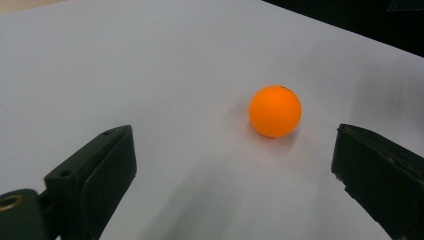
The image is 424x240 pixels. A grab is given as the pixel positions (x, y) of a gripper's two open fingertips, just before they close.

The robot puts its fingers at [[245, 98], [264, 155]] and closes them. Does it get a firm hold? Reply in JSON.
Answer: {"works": true}

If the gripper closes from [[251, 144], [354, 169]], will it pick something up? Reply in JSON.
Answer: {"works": false, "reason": "slips"}

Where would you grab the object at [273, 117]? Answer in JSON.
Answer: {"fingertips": [[219, 115], [315, 124]]}

